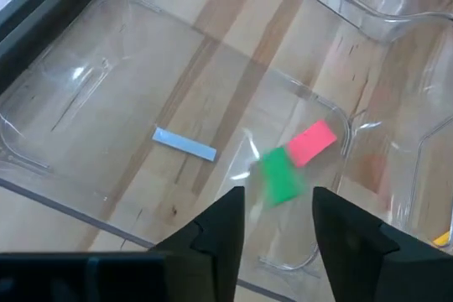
[request] Estimate the distance that separates the green eraser at column 282, row 179 and the pink eraser at column 317, row 137. Give it in cm.
[reply] 4.5 centimeters
[request] What's the camera depth reading for the pink eraser at column 317, row 137, in cm?
[reply] 21.7 centimeters
[request] Longest visible extent of the green eraser at column 282, row 179, in cm?
[reply] 3.8 centimeters
[request] Any idea how wide the pink eraser at column 317, row 137 is, in cm?
[reply] 2.0 centimeters
[request] What's the camera depth reading for the green eraser at column 282, row 179, in cm?
[reply] 20.4 centimeters
